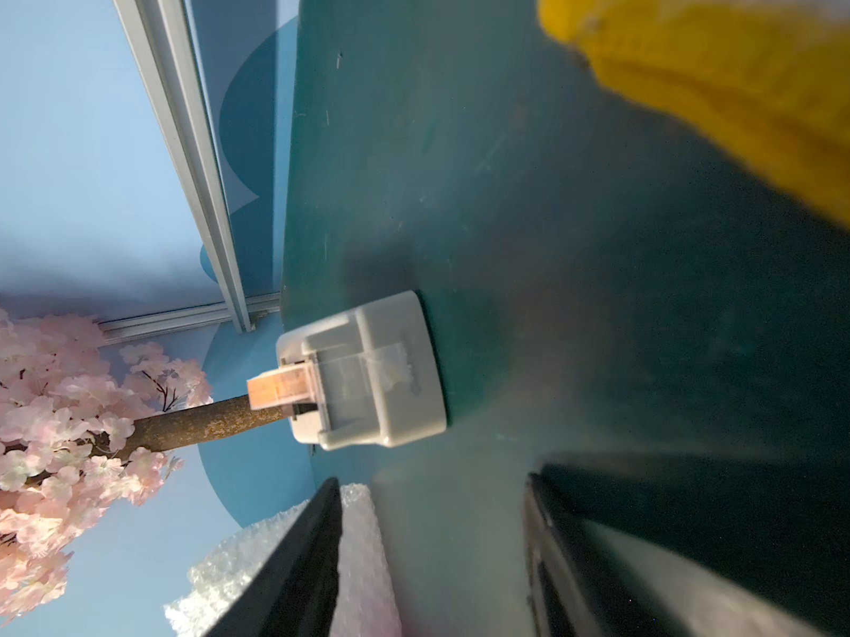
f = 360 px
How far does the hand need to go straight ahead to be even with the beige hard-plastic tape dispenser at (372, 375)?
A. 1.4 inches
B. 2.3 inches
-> A
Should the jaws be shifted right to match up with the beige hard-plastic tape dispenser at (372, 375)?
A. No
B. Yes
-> A
